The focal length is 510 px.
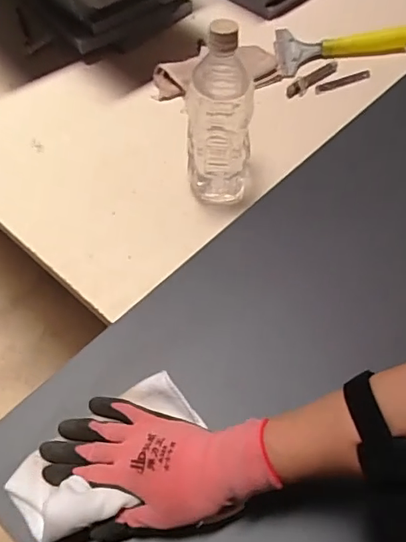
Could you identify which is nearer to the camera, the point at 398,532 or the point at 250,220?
the point at 398,532

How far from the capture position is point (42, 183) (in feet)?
2.15

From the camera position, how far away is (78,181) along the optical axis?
66.0 centimetres

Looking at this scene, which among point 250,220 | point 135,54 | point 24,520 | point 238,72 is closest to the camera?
point 24,520

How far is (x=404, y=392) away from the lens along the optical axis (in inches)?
12.82

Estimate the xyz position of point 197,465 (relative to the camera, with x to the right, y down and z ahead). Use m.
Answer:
(-0.005, 0.148, 0.375)

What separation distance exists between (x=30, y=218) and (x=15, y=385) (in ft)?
2.56

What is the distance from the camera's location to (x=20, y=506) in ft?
1.31

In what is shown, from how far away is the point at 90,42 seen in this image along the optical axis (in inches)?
30.89

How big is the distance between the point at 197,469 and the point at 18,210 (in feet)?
1.29

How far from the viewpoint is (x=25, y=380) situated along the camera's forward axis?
4.179ft

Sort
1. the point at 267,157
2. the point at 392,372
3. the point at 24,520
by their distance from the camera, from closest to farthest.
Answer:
the point at 392,372 < the point at 24,520 < the point at 267,157

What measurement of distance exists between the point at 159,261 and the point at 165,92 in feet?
1.00

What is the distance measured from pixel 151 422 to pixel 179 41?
2.259 ft

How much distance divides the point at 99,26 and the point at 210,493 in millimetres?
691

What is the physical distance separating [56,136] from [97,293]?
264mm

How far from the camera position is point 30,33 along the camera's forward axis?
88.3cm

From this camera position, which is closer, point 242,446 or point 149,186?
point 242,446

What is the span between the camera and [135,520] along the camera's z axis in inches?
14.83

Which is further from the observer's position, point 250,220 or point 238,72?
point 250,220

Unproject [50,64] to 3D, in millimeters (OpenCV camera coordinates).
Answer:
(-239, -321, 811)

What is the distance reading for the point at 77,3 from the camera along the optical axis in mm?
749

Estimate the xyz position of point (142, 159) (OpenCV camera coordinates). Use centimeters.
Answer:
(-8.2, -15.1, 69.9)
